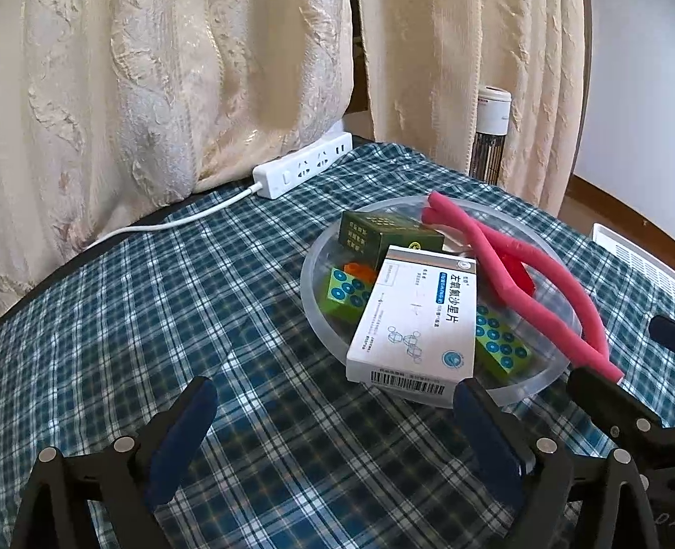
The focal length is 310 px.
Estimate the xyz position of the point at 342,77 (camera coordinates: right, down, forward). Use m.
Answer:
(0.007, -0.275, 0.367)

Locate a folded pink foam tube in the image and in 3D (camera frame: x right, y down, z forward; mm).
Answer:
(498,263), at (125, -9, 215)

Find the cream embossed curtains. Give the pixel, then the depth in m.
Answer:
(133, 77), 0.230 m

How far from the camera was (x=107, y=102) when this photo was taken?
238 millimetres

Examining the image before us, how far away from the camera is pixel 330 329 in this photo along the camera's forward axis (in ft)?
0.616

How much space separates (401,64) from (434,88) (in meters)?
0.080

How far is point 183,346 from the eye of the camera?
0.747 feet

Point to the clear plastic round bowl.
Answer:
[317, 272]

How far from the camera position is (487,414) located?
0.079 m

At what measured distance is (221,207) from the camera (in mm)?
364

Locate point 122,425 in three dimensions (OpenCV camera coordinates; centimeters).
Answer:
(-16.5, 11.3, 17.1)

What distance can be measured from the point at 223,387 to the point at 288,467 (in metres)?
0.075

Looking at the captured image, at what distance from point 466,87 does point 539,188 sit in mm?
873

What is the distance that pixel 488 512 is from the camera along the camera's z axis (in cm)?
11.9

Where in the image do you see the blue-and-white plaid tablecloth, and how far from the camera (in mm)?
(282, 453), 161 mm

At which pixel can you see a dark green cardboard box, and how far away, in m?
(383, 236), 0.218 m

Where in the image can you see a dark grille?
(489, 157)

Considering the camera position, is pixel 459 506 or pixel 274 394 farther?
pixel 274 394

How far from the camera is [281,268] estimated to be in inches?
11.43

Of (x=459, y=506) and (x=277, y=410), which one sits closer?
(x=459, y=506)

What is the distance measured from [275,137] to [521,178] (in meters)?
1.070

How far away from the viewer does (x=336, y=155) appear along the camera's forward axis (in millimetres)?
466

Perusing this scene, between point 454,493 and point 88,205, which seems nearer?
point 454,493
